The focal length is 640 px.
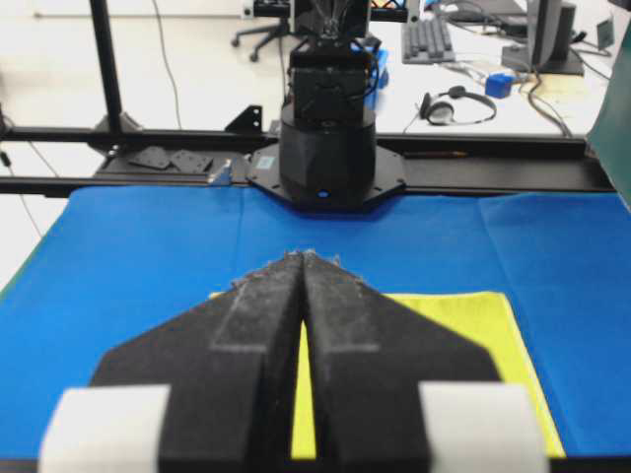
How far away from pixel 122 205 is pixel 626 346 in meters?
0.57

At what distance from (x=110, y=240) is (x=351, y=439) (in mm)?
675

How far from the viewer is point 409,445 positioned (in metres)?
0.08

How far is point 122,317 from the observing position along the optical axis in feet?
1.97

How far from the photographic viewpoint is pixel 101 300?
62.1 cm

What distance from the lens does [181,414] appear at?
77mm

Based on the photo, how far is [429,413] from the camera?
0.254 feet

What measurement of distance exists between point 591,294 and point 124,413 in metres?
0.64

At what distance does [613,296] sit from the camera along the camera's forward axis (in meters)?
0.64

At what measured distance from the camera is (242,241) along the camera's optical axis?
70.6 centimetres

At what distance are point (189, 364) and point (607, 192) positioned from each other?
845mm

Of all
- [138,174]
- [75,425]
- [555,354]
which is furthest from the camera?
[138,174]

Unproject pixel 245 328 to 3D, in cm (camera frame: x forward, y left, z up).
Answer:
(9.8, 1.0, -1.3)

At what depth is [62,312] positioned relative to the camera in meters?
0.60

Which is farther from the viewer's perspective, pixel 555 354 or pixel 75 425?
pixel 555 354

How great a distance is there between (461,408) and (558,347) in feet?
1.76

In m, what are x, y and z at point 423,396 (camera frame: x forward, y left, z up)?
(0.078, -0.014, -0.018)

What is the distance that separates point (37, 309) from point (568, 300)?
0.51m

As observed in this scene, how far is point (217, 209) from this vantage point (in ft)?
2.54

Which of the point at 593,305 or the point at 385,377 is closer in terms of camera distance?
the point at 385,377

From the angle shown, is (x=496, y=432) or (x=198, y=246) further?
(x=198, y=246)

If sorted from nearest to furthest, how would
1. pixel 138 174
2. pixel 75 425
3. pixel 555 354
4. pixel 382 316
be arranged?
pixel 75 425 → pixel 382 316 → pixel 555 354 → pixel 138 174

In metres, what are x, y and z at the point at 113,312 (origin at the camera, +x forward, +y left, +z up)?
(0.606, 0.187, -0.064)
